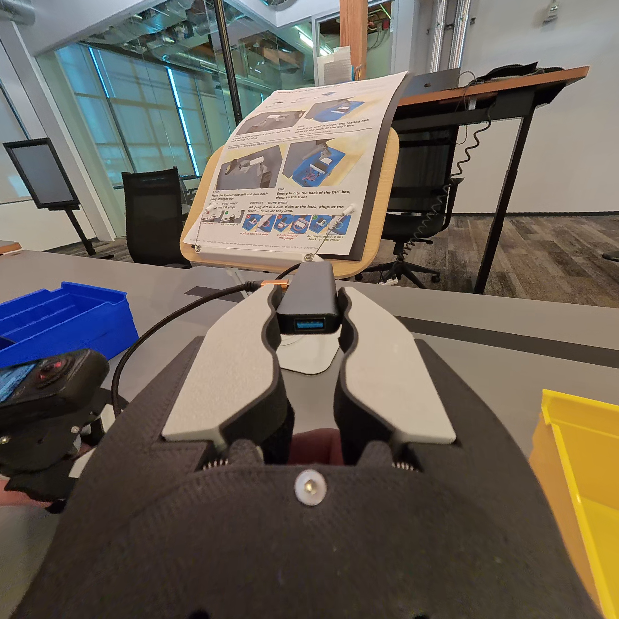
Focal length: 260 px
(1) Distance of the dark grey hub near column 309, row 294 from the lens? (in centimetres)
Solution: The camera is 12.8 centimetres from the dark grey hub near column 309, row 294.
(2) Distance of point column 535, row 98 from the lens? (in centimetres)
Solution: The camera is 122.4 centimetres from point column 535, row 98.
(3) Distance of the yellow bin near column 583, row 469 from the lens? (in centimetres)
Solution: The camera is 22.2 centimetres from the yellow bin near column 583, row 469.
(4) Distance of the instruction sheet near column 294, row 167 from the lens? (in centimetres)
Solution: The camera is 39.8 centimetres from the instruction sheet near column 294, row 167.
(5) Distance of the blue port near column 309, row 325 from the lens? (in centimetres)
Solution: The camera is 11.1 centimetres from the blue port near column 309, row 325.
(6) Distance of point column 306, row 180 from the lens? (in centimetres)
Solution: The camera is 38.3 centimetres from point column 306, row 180.
